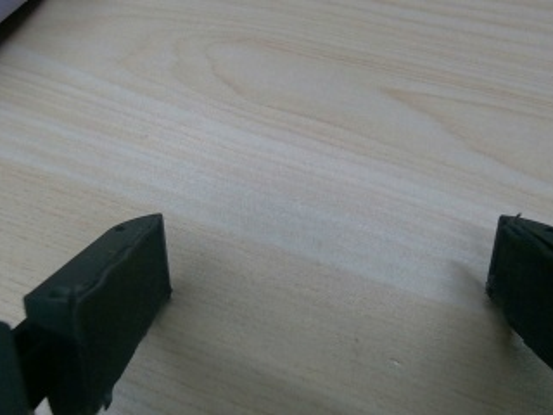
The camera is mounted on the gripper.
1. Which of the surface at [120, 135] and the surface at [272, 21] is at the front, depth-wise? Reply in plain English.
From the camera's viewpoint, the closer of the surface at [120, 135] and the surface at [272, 21] is the surface at [120, 135].
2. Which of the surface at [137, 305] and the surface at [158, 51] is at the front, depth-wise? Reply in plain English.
From the camera's viewpoint, the closer of the surface at [137, 305] and the surface at [158, 51] is the surface at [137, 305].
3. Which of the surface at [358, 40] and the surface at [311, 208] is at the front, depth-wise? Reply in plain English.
From the camera's viewpoint, the closer of the surface at [358, 40] and the surface at [311, 208] is the surface at [311, 208].
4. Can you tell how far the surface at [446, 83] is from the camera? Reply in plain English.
Seen from the camera, the surface at [446, 83] lies at a depth of 0.137 metres.
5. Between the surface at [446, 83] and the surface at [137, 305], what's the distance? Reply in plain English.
Measured in 3D, the distance from the surface at [446, 83] to the surface at [137, 305] is 0.129 metres.
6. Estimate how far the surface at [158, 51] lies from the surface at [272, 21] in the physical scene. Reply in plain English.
The vector from the surface at [272, 21] to the surface at [158, 51] has a length of 0.048 metres.
